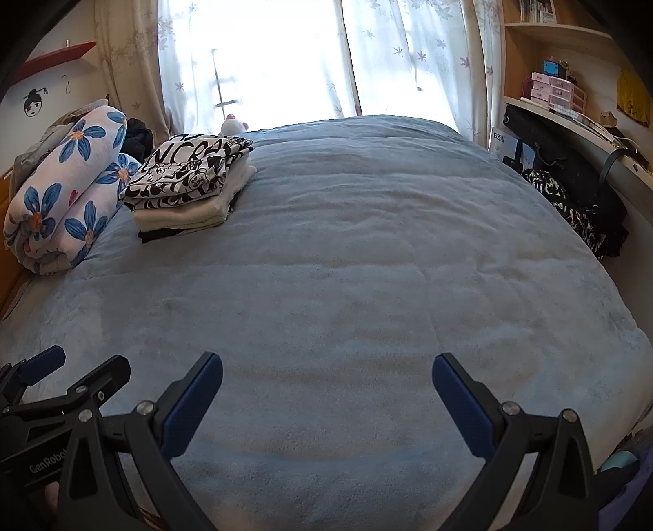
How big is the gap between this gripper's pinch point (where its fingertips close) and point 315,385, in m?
0.138

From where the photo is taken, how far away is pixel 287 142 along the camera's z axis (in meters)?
0.814

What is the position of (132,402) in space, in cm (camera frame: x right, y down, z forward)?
(-26.0, 16.2, 23.0)

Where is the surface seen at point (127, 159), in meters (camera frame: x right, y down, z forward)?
(-0.828, -0.510, 0.698)

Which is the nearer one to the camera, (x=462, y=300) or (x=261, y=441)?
(x=261, y=441)

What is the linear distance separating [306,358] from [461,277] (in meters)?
0.243

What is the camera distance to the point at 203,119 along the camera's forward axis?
1.055 metres

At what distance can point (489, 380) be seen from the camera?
0.219 m

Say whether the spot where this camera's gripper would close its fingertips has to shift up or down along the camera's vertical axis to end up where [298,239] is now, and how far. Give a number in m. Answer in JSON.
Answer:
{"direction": "up", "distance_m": 0.107}

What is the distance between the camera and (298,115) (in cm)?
109.4

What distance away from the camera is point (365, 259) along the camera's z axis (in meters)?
0.370

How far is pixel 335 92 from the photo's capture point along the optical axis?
978 millimetres

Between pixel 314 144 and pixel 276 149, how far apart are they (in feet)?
0.432

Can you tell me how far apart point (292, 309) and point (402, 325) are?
0.139m

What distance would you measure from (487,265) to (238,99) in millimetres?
1382

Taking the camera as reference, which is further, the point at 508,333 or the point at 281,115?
the point at 281,115

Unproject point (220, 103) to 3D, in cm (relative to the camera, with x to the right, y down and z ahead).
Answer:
(-58.3, -98.1, 102.4)

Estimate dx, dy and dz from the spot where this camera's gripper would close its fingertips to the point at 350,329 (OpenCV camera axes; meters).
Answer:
(0.028, 0.020, 0.158)

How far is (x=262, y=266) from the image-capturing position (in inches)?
14.98

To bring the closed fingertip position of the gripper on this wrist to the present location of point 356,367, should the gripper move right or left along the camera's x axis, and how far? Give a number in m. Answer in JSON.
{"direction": "right", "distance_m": 0.032}

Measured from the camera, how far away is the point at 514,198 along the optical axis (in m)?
0.486

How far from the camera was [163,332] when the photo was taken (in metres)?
0.307

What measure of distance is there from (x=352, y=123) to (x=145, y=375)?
115.3 cm

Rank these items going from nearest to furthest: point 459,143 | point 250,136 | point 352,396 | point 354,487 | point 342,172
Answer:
point 354,487
point 352,396
point 342,172
point 459,143
point 250,136

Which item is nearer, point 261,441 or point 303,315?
point 261,441

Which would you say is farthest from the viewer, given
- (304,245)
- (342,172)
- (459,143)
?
(459,143)

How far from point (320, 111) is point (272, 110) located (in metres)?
0.259
